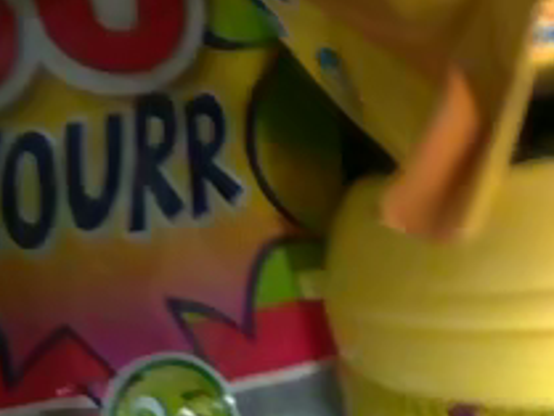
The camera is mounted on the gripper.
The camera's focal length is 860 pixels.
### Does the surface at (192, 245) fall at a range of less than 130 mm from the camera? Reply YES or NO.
YES

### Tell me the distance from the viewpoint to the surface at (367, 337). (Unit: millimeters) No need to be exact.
Its depth is about 95 mm.

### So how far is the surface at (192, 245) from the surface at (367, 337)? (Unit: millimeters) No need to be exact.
Roughly 23 mm in a straight line.

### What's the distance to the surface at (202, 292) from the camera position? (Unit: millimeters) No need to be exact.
Maybe 103 mm.

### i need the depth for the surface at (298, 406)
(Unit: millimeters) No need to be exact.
107 mm, roughly.

